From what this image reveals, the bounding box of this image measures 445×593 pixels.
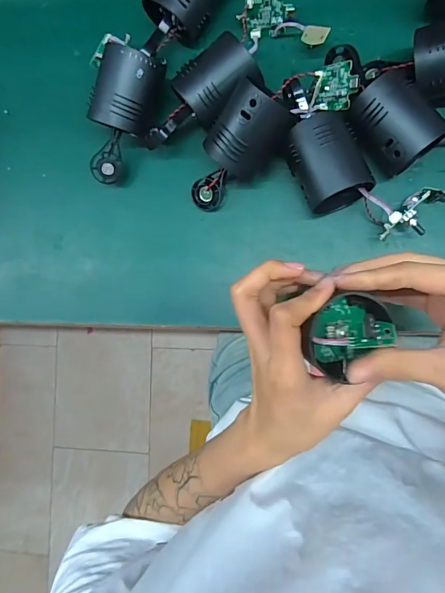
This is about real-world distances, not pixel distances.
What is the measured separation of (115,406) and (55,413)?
0.638 ft

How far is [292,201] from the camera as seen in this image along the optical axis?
35.4cm

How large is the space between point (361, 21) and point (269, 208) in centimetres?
21.0

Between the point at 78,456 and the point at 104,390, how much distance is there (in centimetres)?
21.8

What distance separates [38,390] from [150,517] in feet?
3.346

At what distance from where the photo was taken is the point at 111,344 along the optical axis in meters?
1.219

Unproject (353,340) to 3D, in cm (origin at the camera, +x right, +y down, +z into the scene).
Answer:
(7.2, 2.4, 21.6)

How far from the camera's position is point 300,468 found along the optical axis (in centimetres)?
32.4

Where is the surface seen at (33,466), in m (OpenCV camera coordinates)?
(-0.568, 0.505, 1.270)

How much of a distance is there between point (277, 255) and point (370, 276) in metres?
0.144

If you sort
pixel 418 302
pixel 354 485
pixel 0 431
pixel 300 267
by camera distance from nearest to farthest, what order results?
pixel 300 267
pixel 418 302
pixel 354 485
pixel 0 431

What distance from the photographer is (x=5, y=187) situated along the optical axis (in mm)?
409

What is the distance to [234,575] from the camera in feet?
0.790

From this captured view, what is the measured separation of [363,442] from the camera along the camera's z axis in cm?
33.4

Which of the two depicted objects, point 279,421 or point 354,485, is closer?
point 279,421

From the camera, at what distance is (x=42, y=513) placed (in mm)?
1257

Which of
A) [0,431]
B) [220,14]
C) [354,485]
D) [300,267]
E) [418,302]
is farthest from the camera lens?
[0,431]

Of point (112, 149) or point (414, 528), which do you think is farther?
point (112, 149)

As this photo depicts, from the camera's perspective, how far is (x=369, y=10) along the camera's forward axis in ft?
1.166

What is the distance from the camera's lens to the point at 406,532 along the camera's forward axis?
0.248 metres

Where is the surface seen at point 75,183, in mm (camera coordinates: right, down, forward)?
(-149, -115, 399)

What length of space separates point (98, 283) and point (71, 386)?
0.973 metres
